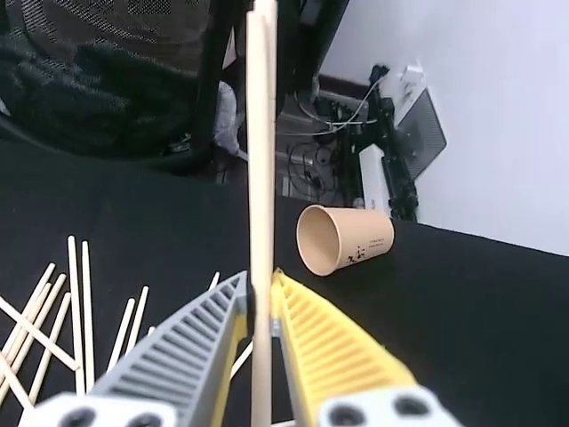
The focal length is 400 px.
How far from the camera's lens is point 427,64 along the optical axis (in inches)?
50.49

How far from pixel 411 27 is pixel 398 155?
45.1 centimetres

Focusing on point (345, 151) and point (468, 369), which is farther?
point (345, 151)

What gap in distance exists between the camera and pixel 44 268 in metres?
0.364

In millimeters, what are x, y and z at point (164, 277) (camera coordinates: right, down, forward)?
(-106, 66, 389)

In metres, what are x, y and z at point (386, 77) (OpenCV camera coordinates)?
(0.420, -0.492, 1.526)

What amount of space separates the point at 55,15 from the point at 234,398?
58.1cm

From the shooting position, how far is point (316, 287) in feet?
1.396

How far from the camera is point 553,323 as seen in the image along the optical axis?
0.486 meters

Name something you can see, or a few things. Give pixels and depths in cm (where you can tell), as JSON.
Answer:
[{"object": "wooden chopstick", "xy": [260, 133]}, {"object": "paper cup", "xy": [342, 238], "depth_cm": 38.8}]

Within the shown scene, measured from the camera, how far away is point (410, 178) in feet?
4.202

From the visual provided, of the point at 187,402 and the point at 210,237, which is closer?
the point at 187,402

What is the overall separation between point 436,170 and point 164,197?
928 mm

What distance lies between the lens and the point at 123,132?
29.10 inches

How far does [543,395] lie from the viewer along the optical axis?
430 mm

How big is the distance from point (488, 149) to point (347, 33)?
0.762m

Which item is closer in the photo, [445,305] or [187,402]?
[187,402]

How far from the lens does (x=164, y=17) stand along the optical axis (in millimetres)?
574
